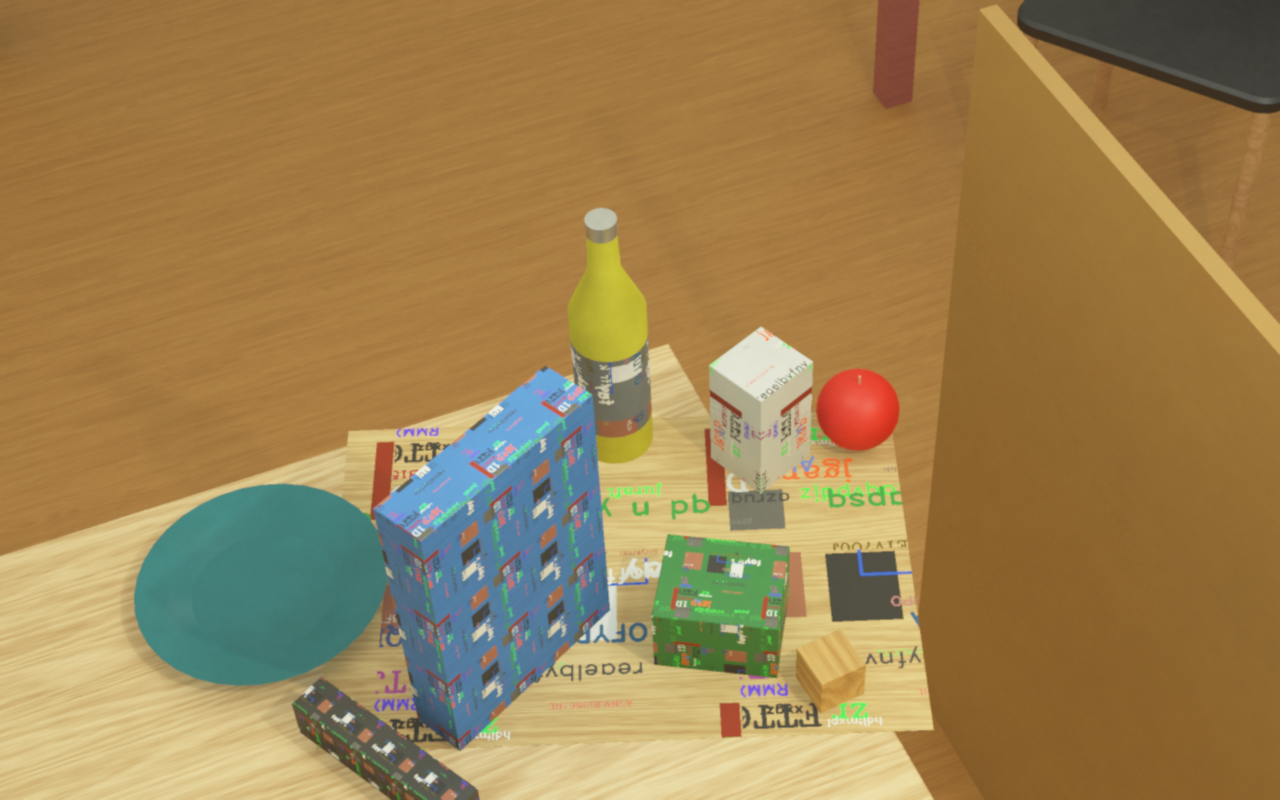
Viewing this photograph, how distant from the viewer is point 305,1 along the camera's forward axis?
4.042 meters

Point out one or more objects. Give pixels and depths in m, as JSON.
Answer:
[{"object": "box", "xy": [497, 555], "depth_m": 1.734}, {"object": "bottle", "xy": [611, 345], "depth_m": 1.952}]

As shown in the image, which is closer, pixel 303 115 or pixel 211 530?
pixel 211 530

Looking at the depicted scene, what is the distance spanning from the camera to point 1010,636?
248.4 centimetres

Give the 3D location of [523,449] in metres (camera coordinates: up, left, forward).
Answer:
(-0.041, 0.096, 1.690)

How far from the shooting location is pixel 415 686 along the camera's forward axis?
1831 millimetres

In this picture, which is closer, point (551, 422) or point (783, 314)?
point (551, 422)

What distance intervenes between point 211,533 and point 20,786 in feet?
1.021

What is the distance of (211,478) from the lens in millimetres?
3204

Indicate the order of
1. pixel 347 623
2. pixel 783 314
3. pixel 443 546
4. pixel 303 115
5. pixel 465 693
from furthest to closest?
pixel 303 115
pixel 783 314
pixel 347 623
pixel 465 693
pixel 443 546

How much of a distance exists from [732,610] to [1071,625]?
60.2 cm

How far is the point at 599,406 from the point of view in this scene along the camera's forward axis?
6.622ft

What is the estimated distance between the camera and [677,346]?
3.358m

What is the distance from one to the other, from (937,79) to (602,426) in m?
1.958

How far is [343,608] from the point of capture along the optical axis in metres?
1.957

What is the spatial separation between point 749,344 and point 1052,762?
79.7 centimetres

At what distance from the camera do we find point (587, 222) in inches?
74.05

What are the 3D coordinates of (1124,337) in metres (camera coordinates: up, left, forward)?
(0.060, -0.465, 1.962)
